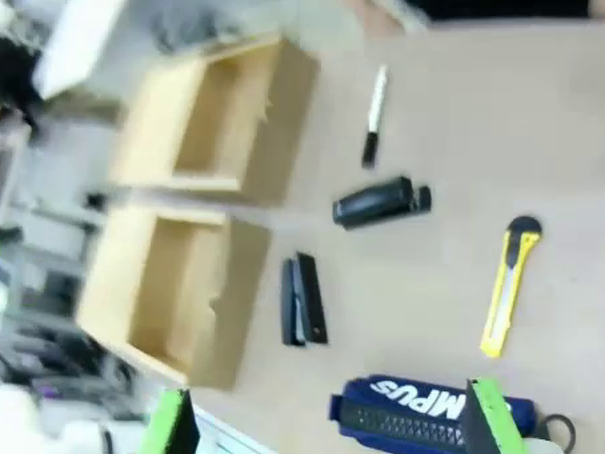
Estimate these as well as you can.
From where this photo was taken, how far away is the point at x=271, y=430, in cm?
approximately 61.0 cm
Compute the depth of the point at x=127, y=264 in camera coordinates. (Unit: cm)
approximately 78.8 cm
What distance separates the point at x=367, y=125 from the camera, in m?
approximately 0.645 m
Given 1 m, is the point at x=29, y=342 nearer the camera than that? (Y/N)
N
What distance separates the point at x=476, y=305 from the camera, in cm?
approximately 48.2 cm
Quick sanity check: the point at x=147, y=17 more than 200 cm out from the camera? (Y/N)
Y
